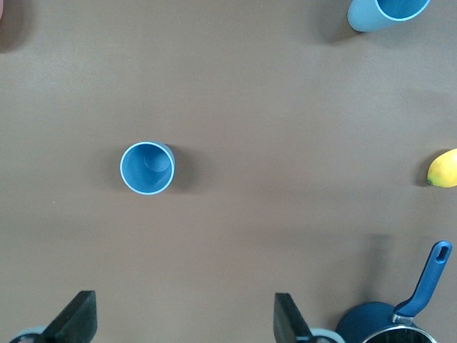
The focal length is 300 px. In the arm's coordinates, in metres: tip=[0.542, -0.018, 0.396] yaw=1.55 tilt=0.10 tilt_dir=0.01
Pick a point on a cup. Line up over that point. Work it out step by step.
Cup: at (147, 162)
Where the gripper would land: (199, 176)
Gap right in the image ≈ -0.092 m
Gap up in the image ≈ 0.026 m
Image right, in the arm's axes = (cos(yaw), sin(yaw)) = (cos(1.55), sin(1.55)) = (0.021, 1.000)
Image up, in the arm's axes = (-sin(yaw), cos(yaw)) = (-1.000, 0.021)
Move = gap right · image right + gap up · image up = -0.092 · (0.021, 1.000) + 0.026 · (-1.000, 0.021) = (-0.028, -0.091) m
New position = tip + move = (0.542, -0.018) + (-0.028, -0.091) = (0.514, -0.109) m
Length of the move = √((-0.028)² + (-0.091)²) = 0.095 m
Lined up before the move (within 0.02 m)? 0.095 ≥ 0.02, so no
